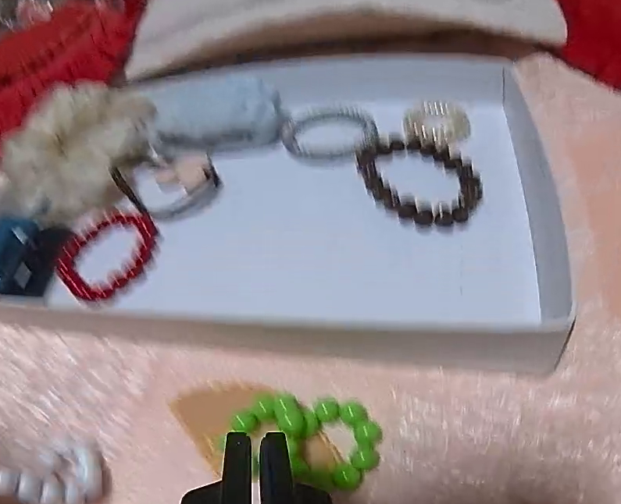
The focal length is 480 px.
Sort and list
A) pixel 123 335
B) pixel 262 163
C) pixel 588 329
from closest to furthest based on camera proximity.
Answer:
pixel 588 329 < pixel 123 335 < pixel 262 163

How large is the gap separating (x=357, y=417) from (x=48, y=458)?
0.443ft

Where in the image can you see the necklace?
(3, 482)

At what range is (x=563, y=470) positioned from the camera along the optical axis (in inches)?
5.51

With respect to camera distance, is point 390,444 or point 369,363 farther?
point 369,363

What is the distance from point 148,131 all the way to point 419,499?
270 millimetres

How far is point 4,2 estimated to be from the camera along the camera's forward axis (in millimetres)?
787

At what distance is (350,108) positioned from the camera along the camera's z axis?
1.053 feet

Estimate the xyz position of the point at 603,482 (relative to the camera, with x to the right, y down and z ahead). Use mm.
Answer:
(107, 74, 133)

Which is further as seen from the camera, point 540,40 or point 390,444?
point 540,40

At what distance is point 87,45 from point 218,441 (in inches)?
16.05

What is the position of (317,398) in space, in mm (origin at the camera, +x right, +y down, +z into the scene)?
(3, 55, 178)

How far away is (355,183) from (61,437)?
197 mm

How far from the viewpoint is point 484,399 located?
166 mm

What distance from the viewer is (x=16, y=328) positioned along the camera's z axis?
0.23 metres

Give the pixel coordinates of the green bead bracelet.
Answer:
[316, 441]

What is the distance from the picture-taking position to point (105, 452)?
0.17m

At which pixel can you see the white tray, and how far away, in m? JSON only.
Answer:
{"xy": [238, 330], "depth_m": 0.182}

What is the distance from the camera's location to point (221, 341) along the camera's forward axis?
0.631 ft

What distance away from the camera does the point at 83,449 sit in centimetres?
17.2
